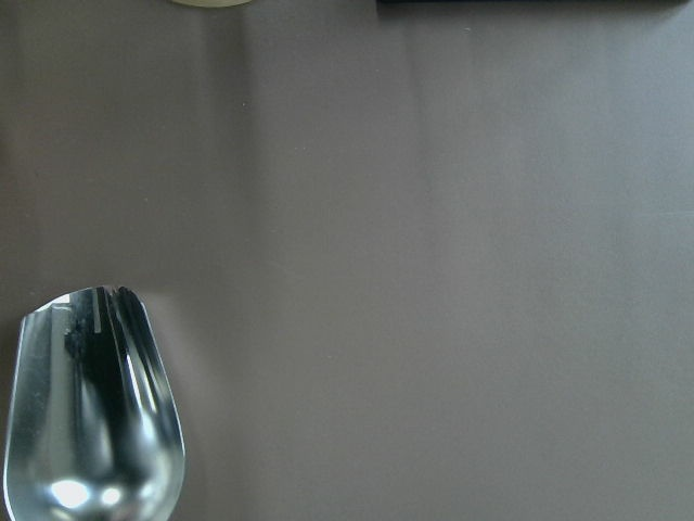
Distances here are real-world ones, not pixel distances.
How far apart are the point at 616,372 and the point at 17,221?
15.01 inches

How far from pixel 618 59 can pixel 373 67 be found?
156mm

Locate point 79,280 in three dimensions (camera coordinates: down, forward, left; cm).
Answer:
(1.3, 30.2, 16.2)

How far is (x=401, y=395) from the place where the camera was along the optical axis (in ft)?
1.026

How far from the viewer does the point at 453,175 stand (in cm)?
31.2

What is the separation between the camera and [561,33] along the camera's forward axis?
1.030ft

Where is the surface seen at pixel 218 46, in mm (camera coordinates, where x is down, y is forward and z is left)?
(-129, 304, 79)

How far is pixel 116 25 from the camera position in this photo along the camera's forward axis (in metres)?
0.301

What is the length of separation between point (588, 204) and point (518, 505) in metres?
0.195

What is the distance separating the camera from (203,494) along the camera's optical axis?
30.8 cm

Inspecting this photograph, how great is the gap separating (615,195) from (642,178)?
0.021 meters

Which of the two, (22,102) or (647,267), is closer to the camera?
(22,102)

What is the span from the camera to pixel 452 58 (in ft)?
1.020

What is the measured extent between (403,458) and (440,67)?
0.801ft

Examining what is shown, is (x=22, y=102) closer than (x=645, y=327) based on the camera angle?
Yes

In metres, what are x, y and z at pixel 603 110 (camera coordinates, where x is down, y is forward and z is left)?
(-0.094, 0.316, -0.161)

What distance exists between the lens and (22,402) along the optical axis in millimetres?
276

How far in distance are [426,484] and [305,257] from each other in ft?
0.529

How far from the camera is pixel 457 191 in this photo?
31.2 cm

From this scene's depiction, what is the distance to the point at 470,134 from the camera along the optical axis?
31.2cm
